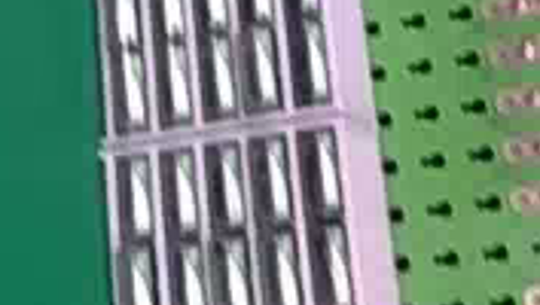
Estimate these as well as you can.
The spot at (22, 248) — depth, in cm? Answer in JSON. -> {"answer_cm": 52.6}
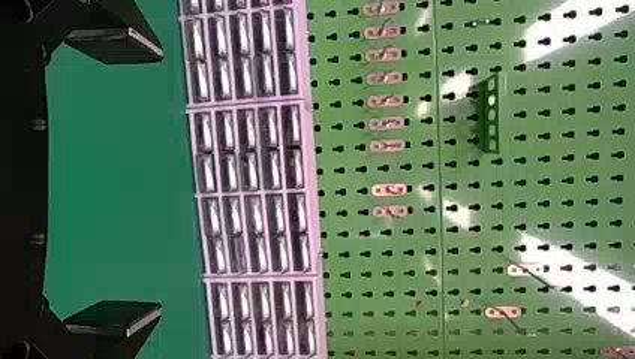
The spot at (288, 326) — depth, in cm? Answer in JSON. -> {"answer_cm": 63.6}
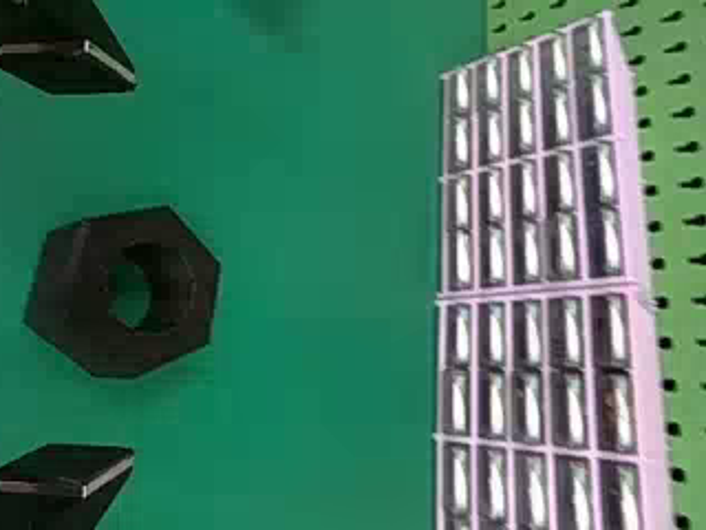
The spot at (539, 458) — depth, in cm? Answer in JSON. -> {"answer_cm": 48.3}
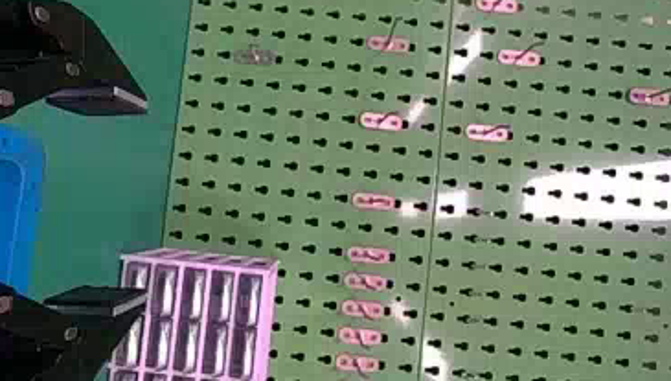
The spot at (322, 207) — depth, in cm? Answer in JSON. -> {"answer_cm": 74.0}
